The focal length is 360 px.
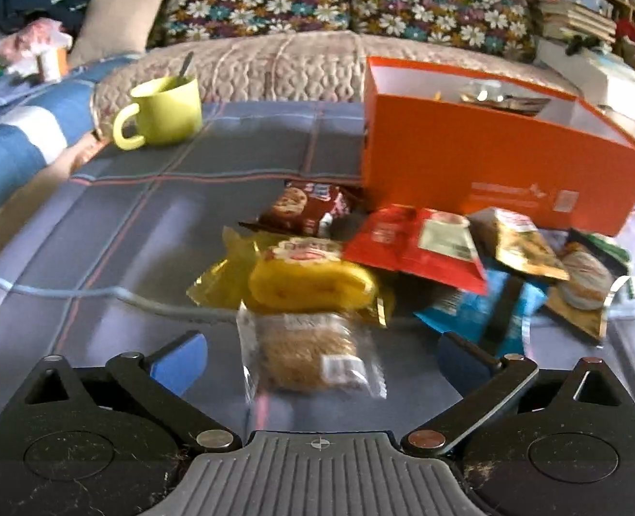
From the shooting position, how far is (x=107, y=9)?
3.388 feet

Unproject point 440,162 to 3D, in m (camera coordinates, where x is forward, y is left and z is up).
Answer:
(0.259, -0.095, 0.073)

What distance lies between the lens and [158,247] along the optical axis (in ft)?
0.864

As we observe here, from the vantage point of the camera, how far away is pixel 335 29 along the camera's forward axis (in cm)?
110.5

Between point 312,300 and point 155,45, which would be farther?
point 155,45

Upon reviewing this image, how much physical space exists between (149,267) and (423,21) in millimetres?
1312

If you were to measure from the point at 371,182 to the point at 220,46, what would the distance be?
93.2cm

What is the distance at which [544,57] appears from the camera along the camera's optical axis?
1.020 meters

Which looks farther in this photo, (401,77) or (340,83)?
(340,83)

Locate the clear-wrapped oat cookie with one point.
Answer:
(310,356)

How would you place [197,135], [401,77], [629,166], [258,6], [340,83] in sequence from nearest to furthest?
[629,166]
[401,77]
[197,135]
[340,83]
[258,6]

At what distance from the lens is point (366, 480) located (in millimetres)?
51

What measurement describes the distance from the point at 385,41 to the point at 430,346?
111.5 cm

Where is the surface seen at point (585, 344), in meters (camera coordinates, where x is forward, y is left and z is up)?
(0.195, -0.187, -0.062)

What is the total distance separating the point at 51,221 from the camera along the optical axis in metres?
0.290

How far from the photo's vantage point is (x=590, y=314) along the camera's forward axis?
203 mm

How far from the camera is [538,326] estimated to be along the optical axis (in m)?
0.210

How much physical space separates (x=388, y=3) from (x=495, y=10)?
0.442 metres
